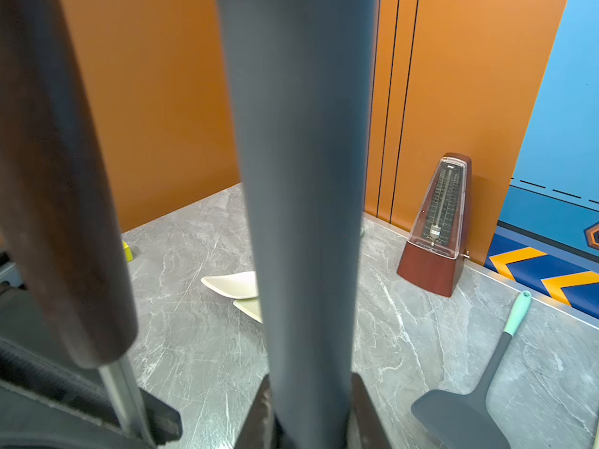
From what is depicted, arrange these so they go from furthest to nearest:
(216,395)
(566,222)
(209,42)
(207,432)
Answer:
1. (209,42)
2. (566,222)
3. (216,395)
4. (207,432)

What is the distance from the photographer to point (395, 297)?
1.691 ft

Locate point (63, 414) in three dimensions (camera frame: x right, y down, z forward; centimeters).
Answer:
(-7.7, 5.7, 11.0)

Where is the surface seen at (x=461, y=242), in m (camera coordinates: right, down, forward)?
(0.255, 0.025, 0.489)

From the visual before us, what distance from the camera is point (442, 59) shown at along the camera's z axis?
505 mm

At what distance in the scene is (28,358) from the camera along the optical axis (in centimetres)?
12.1

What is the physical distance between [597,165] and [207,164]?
770 millimetres

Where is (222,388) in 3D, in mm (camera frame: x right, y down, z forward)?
(-94, 188, 409)

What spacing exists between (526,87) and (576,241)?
23.3 centimetres

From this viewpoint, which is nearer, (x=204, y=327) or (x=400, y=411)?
(x=400, y=411)

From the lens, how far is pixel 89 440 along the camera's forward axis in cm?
10.9

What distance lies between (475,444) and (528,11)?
50.0 cm

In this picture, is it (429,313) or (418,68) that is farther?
(418,68)

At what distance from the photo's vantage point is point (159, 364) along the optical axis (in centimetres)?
43.9

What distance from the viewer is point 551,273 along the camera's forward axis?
1.710ft

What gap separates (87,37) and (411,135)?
2.005 feet

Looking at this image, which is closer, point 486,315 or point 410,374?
point 410,374

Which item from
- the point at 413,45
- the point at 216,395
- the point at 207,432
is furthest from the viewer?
the point at 413,45

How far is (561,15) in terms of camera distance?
1.262 feet

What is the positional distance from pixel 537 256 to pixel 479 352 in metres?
0.216

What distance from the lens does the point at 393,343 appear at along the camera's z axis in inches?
17.71

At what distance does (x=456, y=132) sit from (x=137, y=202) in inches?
26.76

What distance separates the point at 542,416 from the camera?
0.365m
